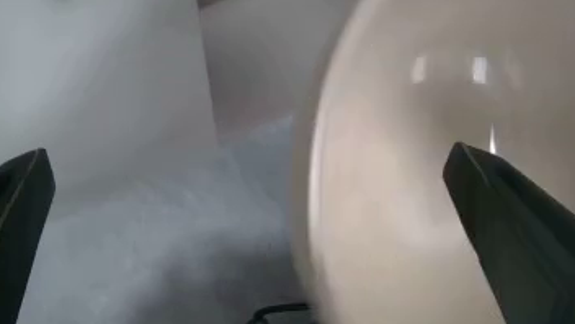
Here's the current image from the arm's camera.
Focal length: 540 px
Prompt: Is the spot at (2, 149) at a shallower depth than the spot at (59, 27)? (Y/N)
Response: N.

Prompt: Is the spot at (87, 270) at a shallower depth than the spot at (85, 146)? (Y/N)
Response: N.

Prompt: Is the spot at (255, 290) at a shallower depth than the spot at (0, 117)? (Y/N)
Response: N.

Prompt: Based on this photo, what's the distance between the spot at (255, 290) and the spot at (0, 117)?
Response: Estimated: 48.3cm.

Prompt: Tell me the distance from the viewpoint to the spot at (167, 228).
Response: Depth: 71.3cm.

